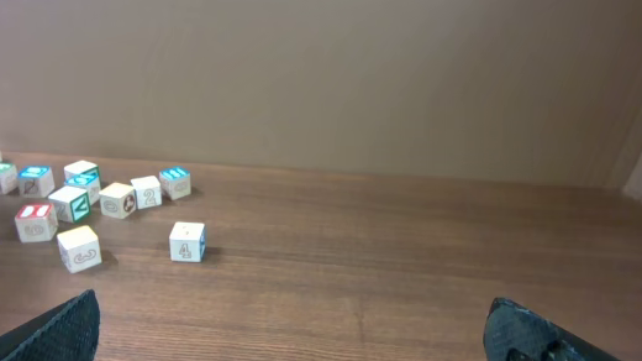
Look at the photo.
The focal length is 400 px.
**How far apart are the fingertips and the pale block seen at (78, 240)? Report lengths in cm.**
35.6 cm

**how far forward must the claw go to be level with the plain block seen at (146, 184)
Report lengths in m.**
0.371 m

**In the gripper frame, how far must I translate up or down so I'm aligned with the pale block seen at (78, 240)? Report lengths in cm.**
Down: 15.0 cm

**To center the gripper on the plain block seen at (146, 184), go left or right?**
Left

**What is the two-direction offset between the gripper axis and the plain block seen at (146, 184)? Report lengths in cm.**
Left: 18.4 cm; down: 15.2 cm

